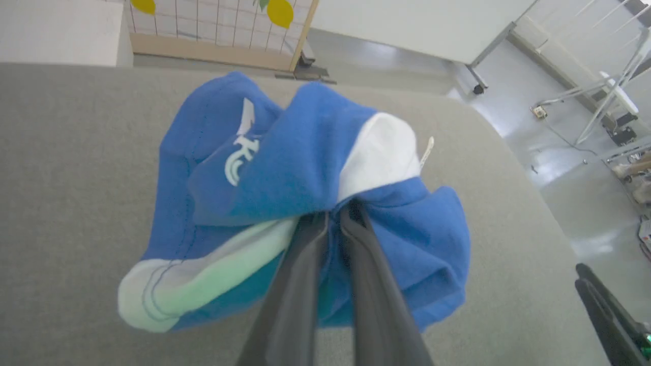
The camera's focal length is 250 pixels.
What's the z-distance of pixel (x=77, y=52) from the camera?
0.446 m
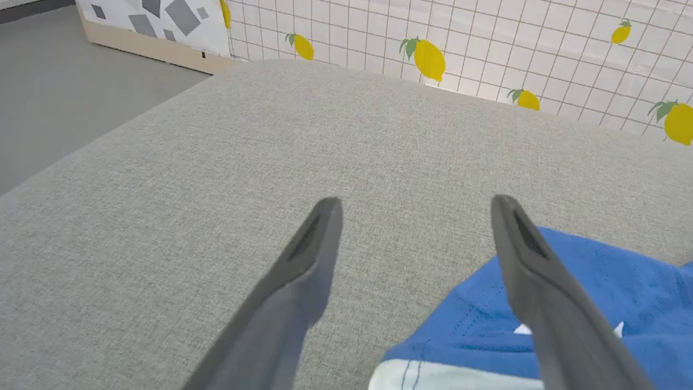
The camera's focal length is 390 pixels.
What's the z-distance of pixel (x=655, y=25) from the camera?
0.650 m
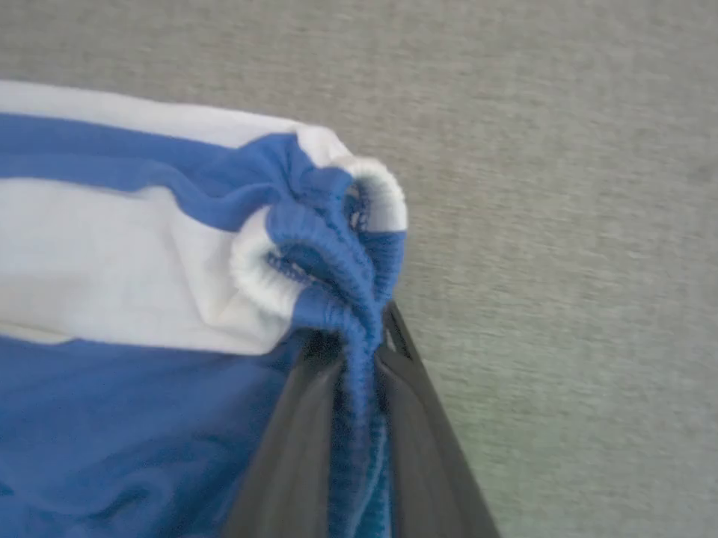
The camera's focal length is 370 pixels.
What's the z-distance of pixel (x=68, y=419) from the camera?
0.087 m
